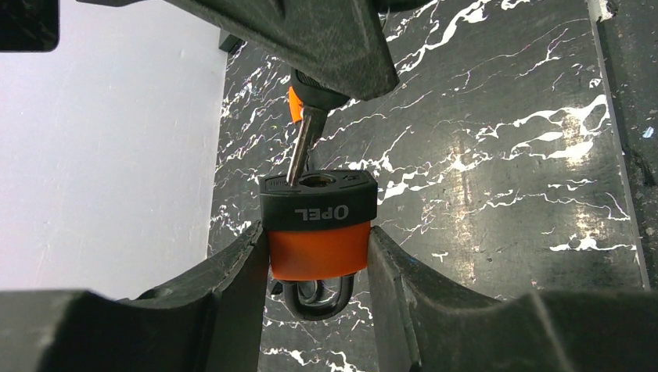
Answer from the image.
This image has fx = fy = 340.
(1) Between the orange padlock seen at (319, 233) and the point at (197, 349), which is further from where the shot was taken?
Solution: The orange padlock seen at (319, 233) is further.
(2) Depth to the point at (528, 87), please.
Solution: 264 millimetres from the camera.
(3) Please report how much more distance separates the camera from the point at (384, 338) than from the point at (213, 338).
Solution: Depth difference is 36 millimetres.
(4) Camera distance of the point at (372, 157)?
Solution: Looks like 385 millimetres.
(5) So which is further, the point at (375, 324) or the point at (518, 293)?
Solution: Probably the point at (518, 293).
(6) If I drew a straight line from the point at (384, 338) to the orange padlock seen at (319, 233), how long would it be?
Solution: Straight line: 42 millimetres.
